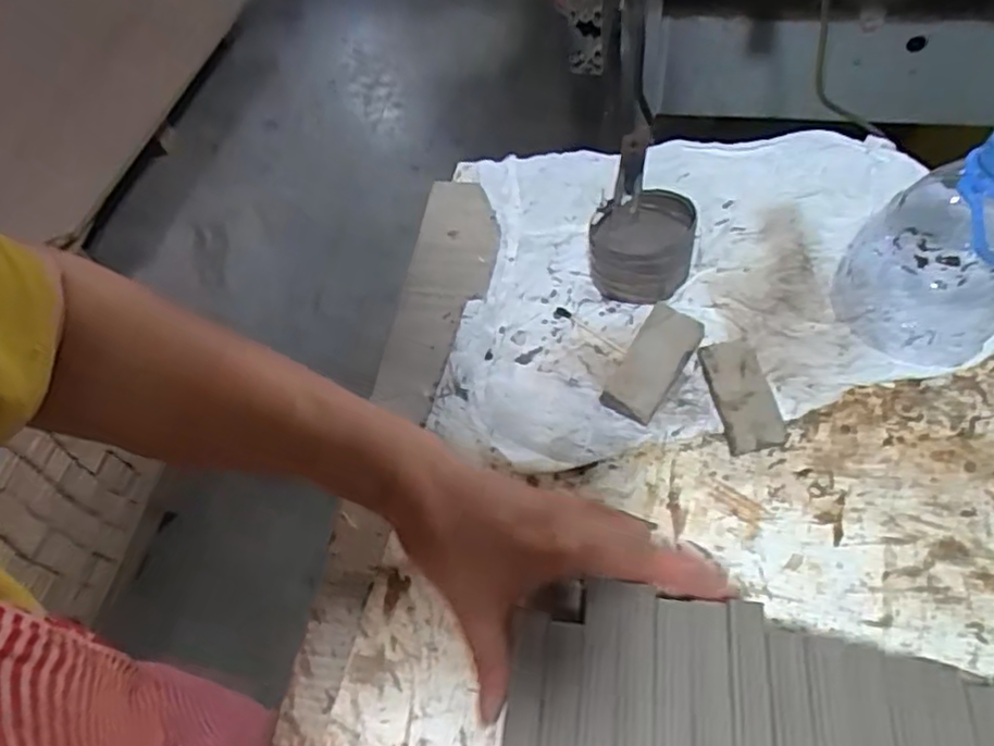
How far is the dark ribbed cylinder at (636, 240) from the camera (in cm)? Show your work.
Endpoints: (645, 189), (645, 304)
True size ≈ 7.5 cm
Apparent size = 304 - 189 = 115 px
Focal length ≈ 710 px
Distance from the camera = focal length * true size / apparent size = 710 * 7.5 / 115 = 46.3 cm
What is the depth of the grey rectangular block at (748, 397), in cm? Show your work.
Endpoints: (723, 342), (760, 450)
True size ≈ 6.6 cm
Apparent size = sqrt((760 - 723)^2 + (450 - 342)^2) = 114 px
Distance from the camera = focal length * true size / apparent size = 710 * 6.6 / 114 = 41.1 cm
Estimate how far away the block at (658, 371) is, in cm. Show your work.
Endpoints: (685, 314), (621, 415)
True size ≈ 7.1 cm
Apparent size = sqrt((685 - 621)^2 + (415 - 314)^2) = 120 px
Distance from the camera = focal length * true size / apparent size = 710 * 7.1 / 120 = 42.0 cm
